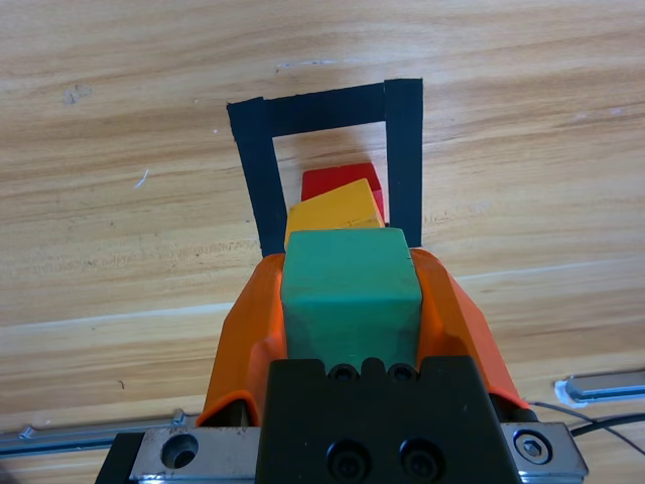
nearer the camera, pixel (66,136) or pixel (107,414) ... Pixel (66,136).
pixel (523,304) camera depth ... 28.1 cm.
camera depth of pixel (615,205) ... 24.2 cm.
